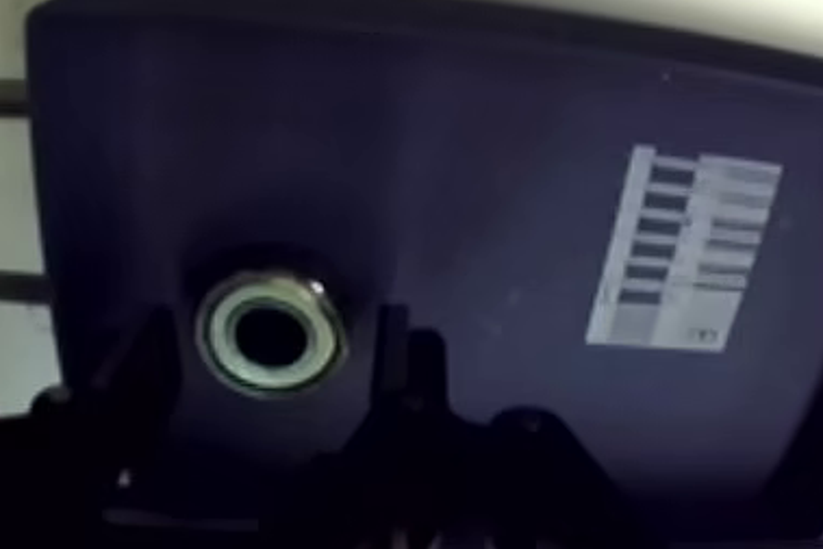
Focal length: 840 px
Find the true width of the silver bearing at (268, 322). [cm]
3.2
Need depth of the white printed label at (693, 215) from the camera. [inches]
7.0
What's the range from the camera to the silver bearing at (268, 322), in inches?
7.0
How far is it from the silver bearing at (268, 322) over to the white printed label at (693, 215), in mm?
96
